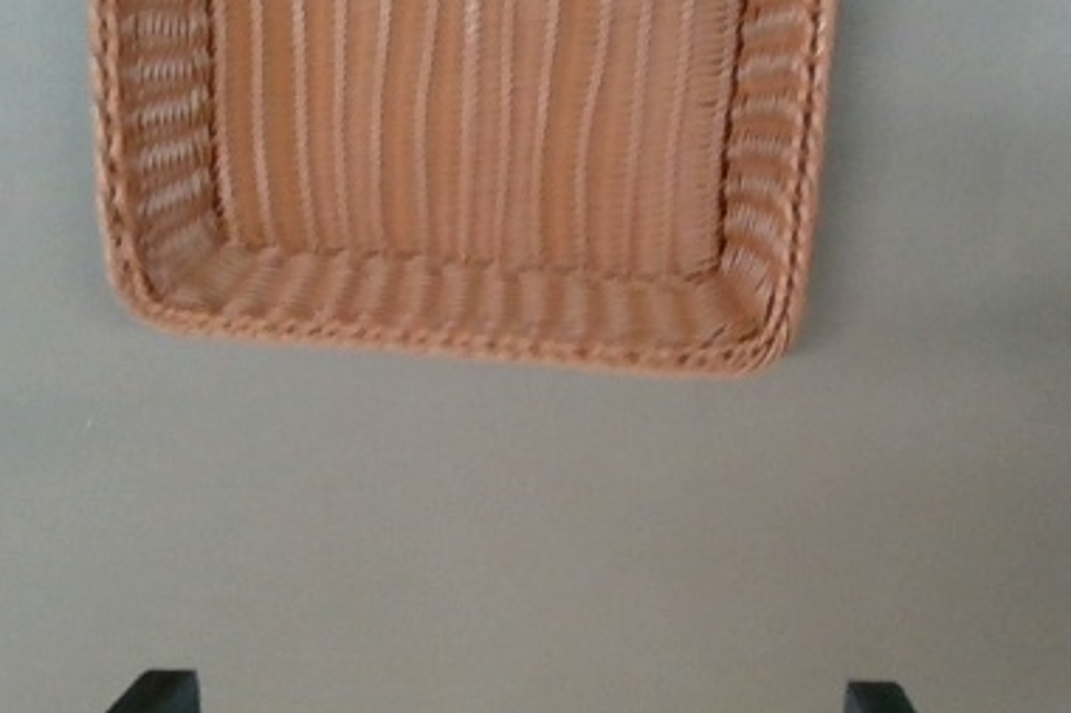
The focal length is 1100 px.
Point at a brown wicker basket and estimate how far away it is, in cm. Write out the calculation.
Pixel: (455, 88)
Endpoints: (95, 66), (820, 114)
Size in pixels = sqrt((820 - 95)^2 + (114 - 66)^2) = 727 px
Physical size ≈ 34.2 cm
Depth = focal length * physical size / size in pixels = 1100 * 34.2 / 727 = 51.7 cm
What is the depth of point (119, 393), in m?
0.617
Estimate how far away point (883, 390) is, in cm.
60.1
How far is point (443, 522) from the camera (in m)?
0.630
